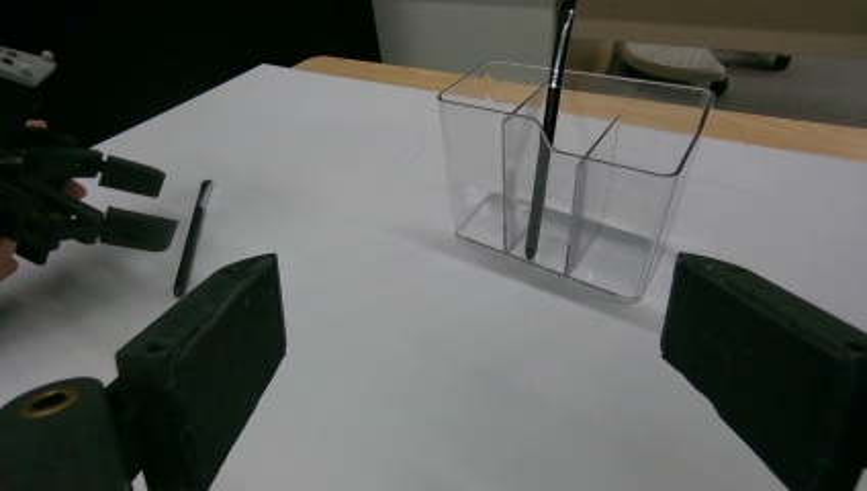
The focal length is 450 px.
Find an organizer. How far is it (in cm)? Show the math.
Pixel: (630, 121)
Opposite edges: (441, 119), (677, 199)
Apparent span = sqrt((677 - 441)^2 + (199 - 119)^2) = 249 px
Actual span: about 12.7 cm
Depth = focal length * actual span / apparent span = 450 * 12.7 / 249 = 23.0 cm
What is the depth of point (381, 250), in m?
0.308
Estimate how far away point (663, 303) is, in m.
0.246
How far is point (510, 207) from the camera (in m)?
0.259
